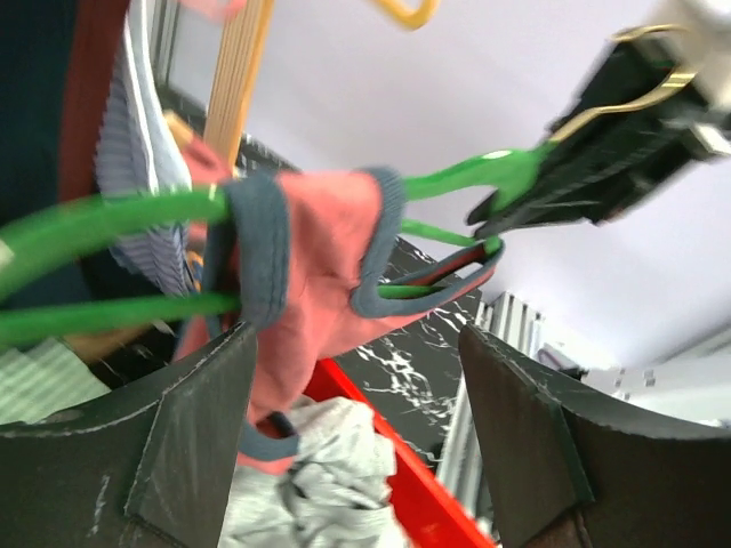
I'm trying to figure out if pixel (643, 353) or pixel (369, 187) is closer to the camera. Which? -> Of pixel (643, 353) and pixel (369, 187), the lower depth value goes to pixel (369, 187).
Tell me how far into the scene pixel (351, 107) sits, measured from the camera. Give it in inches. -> Pixel (351, 107) has a depth from the camera of 28 inches.
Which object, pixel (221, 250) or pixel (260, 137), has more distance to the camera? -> Between pixel (221, 250) and pixel (260, 137), the greater distance from the camera belongs to pixel (260, 137).
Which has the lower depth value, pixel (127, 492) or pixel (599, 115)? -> From the camera's viewpoint, the closer of pixel (127, 492) and pixel (599, 115) is pixel (127, 492).
